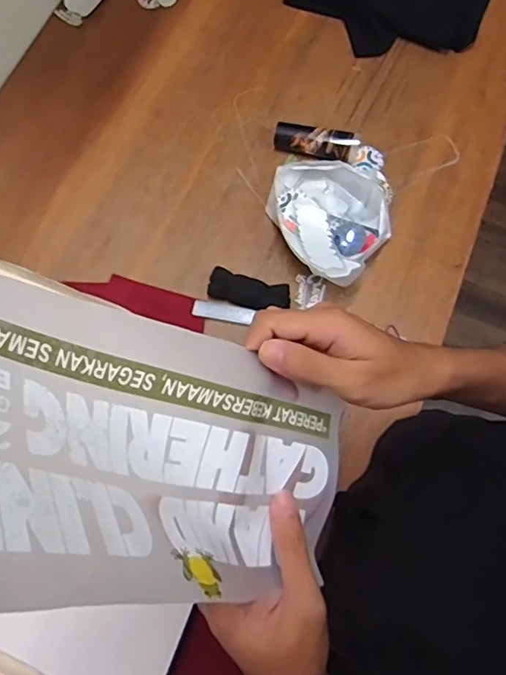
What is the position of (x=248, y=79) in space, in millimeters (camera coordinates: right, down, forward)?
(-9, -479, 930)

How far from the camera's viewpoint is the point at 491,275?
167.5cm

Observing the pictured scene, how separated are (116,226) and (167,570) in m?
0.725

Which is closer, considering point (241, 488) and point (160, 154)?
point (241, 488)

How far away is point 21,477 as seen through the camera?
0.198 metres

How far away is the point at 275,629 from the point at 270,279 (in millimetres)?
594

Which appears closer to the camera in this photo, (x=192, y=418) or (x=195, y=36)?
(x=192, y=418)

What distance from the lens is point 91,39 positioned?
97.5 cm

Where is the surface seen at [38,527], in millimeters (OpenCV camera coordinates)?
(-75, 66, 189)

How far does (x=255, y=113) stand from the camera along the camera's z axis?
917 millimetres

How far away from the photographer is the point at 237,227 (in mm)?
870

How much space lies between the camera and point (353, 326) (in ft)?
1.059

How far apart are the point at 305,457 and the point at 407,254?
0.588m

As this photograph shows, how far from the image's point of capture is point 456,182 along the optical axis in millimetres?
883

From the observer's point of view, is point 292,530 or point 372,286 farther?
point 372,286

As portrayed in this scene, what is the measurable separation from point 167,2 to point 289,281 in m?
0.641

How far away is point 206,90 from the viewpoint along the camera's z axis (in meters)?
0.935

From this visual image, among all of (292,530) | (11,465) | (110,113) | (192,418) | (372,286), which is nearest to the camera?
(11,465)

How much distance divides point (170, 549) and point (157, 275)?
0.647 meters

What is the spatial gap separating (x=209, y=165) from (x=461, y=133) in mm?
445

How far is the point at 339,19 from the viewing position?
96.6 centimetres

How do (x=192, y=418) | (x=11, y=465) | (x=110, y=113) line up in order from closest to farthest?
1. (x=11, y=465)
2. (x=192, y=418)
3. (x=110, y=113)

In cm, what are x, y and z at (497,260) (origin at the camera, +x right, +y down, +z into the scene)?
(79.0, -25.2, 168.7)
